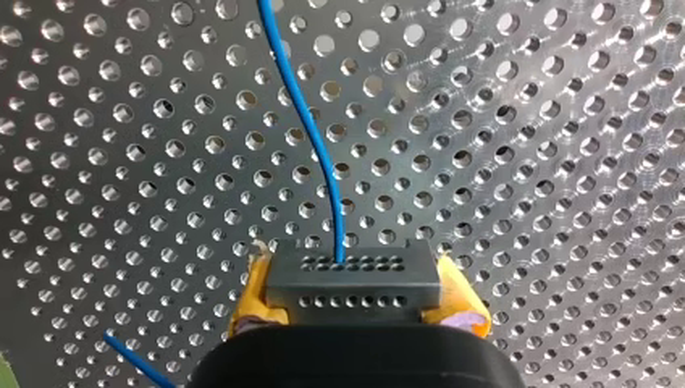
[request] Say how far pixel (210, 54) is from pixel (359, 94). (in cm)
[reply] Around 7.0 centimeters.
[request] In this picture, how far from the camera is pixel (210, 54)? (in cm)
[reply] Around 22.0 centimeters.
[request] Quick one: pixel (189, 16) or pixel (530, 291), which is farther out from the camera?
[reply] Pixel (530, 291).
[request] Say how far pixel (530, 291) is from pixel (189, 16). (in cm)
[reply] Around 22.5 centimeters.
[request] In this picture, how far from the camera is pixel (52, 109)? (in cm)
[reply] Around 23.4 centimeters.
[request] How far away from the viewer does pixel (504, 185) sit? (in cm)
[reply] Around 24.8 centimeters.
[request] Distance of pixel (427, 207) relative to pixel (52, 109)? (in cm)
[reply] Around 19.0 centimeters.
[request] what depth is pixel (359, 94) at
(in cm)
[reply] Around 22.7 centimeters.
